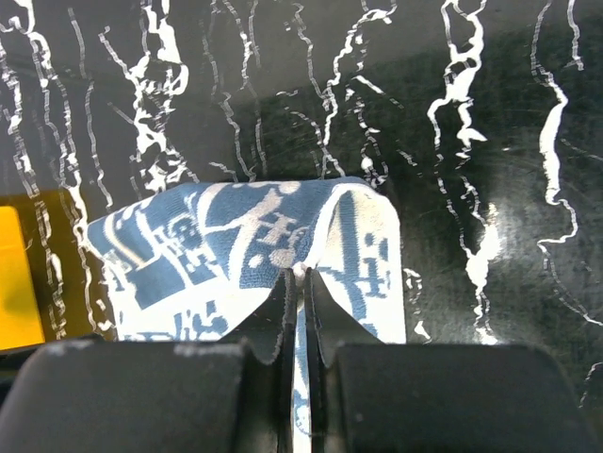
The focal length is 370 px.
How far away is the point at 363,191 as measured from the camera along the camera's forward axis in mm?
213

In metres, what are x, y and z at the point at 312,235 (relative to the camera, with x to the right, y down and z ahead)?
(0.003, 0.002, 0.177)

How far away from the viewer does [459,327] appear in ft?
0.700

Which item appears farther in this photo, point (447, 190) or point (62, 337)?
point (62, 337)

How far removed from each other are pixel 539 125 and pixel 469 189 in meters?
0.044

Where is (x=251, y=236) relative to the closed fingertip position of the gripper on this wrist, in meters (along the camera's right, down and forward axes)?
(-0.027, -0.016, 0.045)

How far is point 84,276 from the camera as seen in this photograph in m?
0.340

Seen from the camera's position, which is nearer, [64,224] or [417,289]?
[417,289]

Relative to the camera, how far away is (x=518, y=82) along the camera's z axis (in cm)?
18.1

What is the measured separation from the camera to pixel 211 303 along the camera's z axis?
0.270m

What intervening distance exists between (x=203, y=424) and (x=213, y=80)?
0.254m

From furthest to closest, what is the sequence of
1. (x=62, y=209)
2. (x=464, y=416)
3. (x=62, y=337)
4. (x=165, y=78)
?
(x=62, y=337) > (x=62, y=209) > (x=165, y=78) > (x=464, y=416)

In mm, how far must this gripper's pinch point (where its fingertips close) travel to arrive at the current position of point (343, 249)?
82

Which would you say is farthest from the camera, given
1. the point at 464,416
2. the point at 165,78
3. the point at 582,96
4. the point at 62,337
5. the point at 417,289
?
the point at 62,337

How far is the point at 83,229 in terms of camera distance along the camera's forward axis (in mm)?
329

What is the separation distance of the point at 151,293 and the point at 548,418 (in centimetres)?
30.3

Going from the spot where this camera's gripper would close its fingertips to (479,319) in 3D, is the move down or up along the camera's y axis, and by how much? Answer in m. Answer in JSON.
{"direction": "down", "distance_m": 0.031}

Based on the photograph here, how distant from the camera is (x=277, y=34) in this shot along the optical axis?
0.741 feet

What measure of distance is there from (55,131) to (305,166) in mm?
242

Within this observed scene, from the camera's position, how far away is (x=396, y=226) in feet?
0.709

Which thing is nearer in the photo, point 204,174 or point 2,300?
point 204,174

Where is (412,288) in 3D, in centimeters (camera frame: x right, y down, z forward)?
(6.4, 3.4, 22.0)

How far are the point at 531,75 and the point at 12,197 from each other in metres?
0.444

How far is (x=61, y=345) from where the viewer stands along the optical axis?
3.5cm

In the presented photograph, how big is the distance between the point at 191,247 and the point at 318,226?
111 mm

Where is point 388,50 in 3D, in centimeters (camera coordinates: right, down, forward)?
(4.6, -9.9, 20.2)

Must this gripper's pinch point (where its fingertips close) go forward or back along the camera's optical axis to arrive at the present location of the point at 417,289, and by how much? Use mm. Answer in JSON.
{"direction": "forward", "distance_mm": 70}
